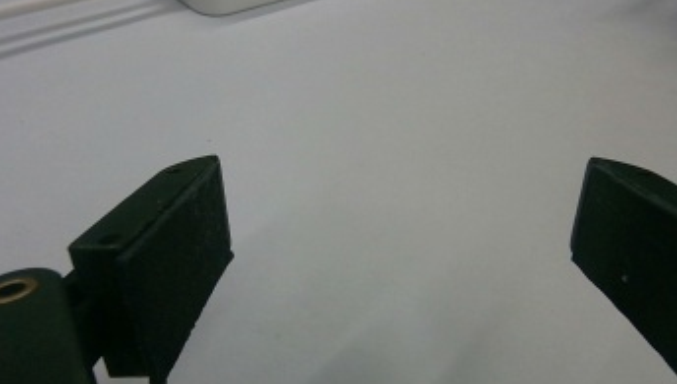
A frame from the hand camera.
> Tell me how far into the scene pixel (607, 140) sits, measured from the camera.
222 millimeters
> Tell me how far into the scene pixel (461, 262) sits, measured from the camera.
159 millimeters
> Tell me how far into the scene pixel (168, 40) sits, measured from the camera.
270 millimeters
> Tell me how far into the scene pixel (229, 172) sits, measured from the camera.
189 millimeters
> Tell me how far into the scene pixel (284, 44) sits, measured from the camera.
276 millimeters
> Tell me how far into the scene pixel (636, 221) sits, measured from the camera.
77 millimeters
